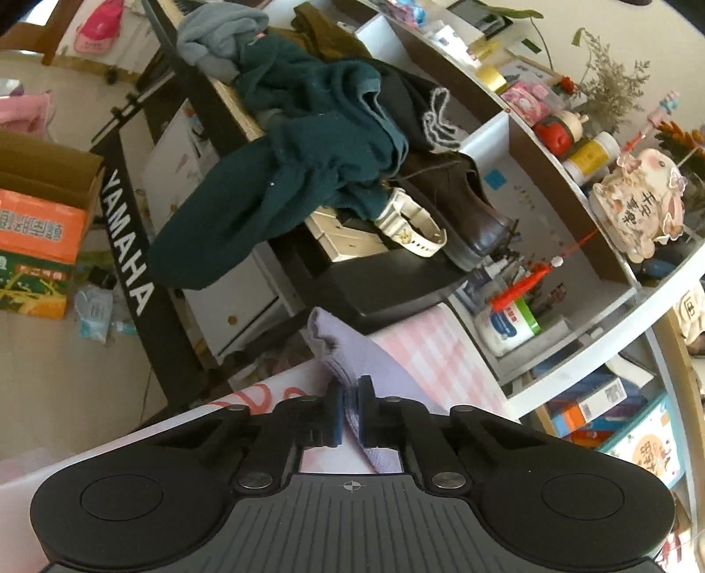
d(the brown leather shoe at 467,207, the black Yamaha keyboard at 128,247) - 64 cm
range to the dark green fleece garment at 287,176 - 22 cm
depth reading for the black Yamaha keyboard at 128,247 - 57 cm
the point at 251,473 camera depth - 6 cm
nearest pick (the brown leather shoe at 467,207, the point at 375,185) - The point at 375,185
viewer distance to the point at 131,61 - 121 cm
